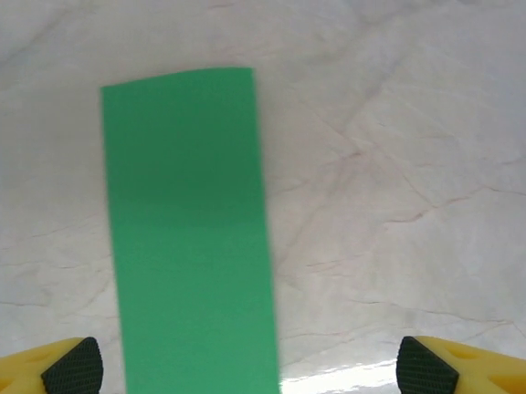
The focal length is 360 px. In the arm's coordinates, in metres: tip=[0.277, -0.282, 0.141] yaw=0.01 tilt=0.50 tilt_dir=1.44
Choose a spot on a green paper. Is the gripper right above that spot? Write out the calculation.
Green paper: pixel (191, 237)
Where the gripper would land: (230, 287)
Gap right in the picture ≈ -0.024 m
Gap up in the picture ≈ 0.031 m
Picture right, in the arm's axes = (cos(yaw), sin(yaw)) = (cos(0.01), sin(0.01)) = (1.000, 0.010)
Picture up, in the arm's axes = (-sin(yaw), cos(yaw)) = (-0.010, 1.000)
Move = gap right · picture right + gap up · picture up = -0.024 · (1.000, 0.010) + 0.031 · (-0.010, 1.000) = (-0.024, 0.031) m
Goal = tip + move = (0.277, -0.282) + (-0.024, 0.031) = (0.253, -0.251) m
Length of the move = √((-0.024)² + 0.031²) = 0.039 m
Lined up (within 0.02 m)? 0.039 ≥ 0.02, so no
